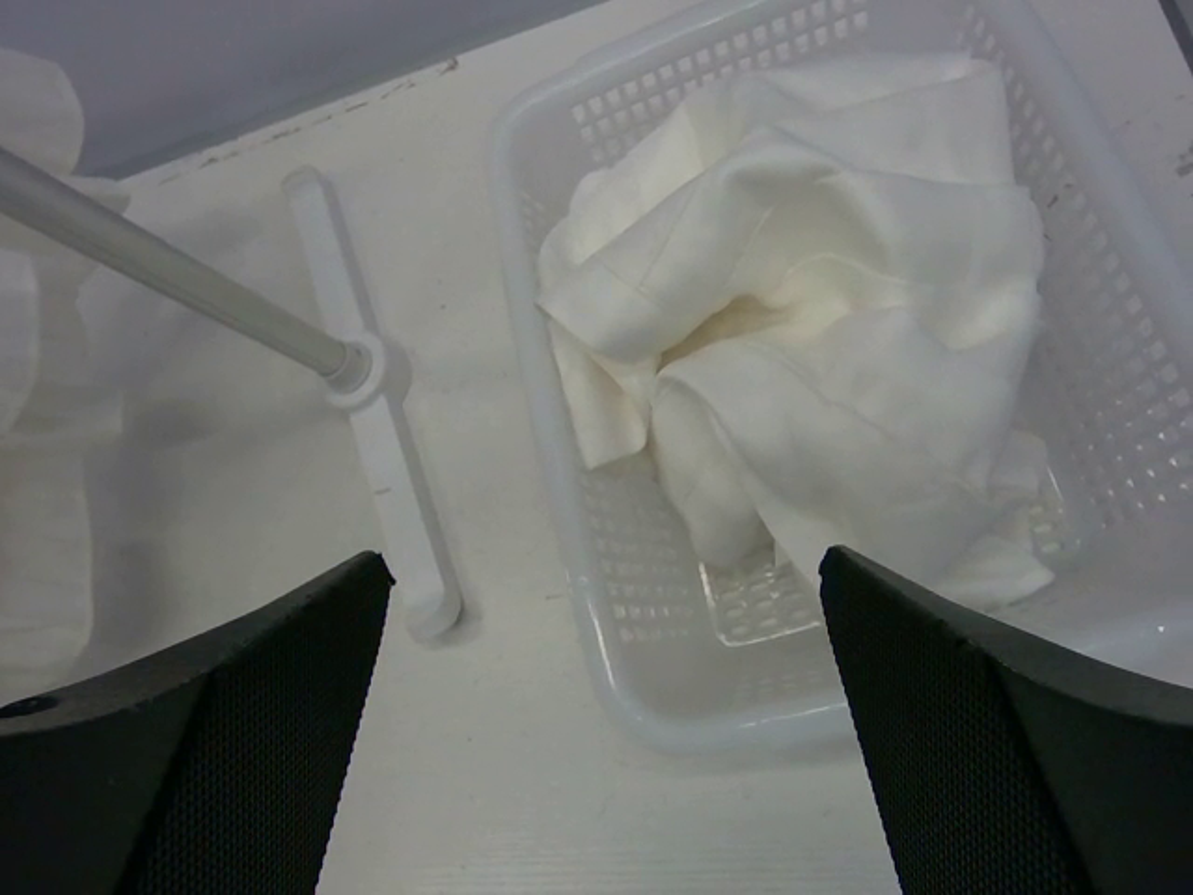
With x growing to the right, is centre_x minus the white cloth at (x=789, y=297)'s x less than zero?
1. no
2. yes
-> 2
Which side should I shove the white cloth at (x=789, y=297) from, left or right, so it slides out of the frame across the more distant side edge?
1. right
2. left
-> 1
